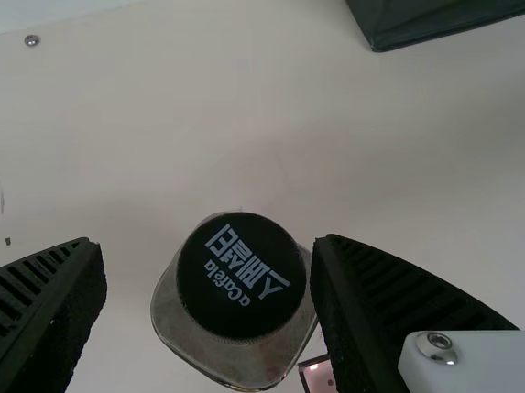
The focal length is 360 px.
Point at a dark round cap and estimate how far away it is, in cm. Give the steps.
Location: (241, 267)
Endpoints: (177, 276), (305, 276)
Span in pixels = 305 - 177 = 128 px
Actual span ≈ 3.9 cm
Depth = focal length · actual span / span in pixels = 360 · 3.9 / 128 = 11.0 cm
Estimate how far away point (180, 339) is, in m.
0.132
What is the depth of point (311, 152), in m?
0.308
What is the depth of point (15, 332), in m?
0.077
